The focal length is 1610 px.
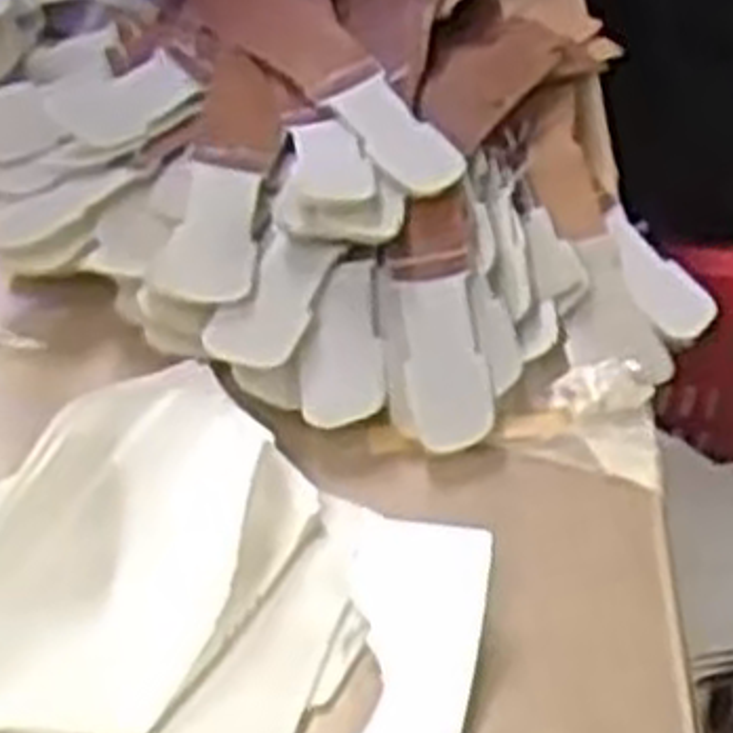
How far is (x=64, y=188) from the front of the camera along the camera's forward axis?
49.9cm

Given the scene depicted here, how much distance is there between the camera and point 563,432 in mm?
469

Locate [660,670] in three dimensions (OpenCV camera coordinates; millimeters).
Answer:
(77, 80, 421)

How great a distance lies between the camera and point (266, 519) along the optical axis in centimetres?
42.4

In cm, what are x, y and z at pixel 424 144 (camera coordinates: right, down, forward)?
(1.7, -6.5, 49.6)

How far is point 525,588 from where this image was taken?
0.43 m

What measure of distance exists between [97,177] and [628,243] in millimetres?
169

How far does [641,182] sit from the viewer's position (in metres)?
0.94

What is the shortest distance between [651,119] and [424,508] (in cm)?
52.4

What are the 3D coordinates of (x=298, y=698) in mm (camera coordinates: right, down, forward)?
(-17, 83, 397)

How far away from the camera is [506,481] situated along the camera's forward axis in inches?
18.08

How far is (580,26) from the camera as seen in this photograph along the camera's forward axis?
0.61 meters

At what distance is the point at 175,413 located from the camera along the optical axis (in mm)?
438

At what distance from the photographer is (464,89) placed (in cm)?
53.9

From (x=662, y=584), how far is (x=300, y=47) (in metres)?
0.21
